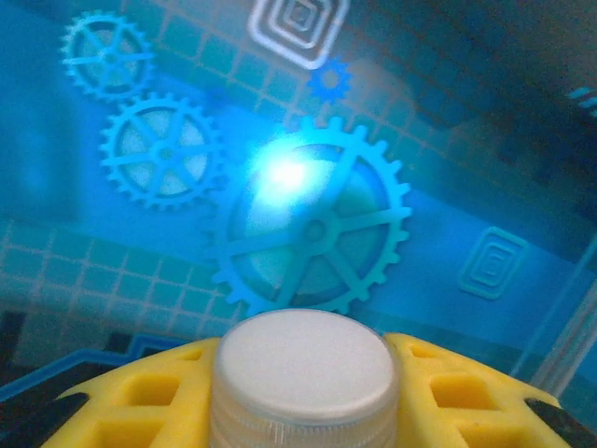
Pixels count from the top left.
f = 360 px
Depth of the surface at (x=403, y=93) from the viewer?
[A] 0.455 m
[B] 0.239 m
[A]
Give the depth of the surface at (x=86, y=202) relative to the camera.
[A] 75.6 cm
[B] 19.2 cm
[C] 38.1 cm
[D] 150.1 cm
[C]
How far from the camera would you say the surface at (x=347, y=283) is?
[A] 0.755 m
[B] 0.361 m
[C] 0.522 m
[C]
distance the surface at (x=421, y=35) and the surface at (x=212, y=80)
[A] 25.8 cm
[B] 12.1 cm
[A]
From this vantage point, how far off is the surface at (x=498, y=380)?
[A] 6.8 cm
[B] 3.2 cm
[A]
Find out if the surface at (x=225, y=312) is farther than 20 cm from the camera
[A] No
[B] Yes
[B]
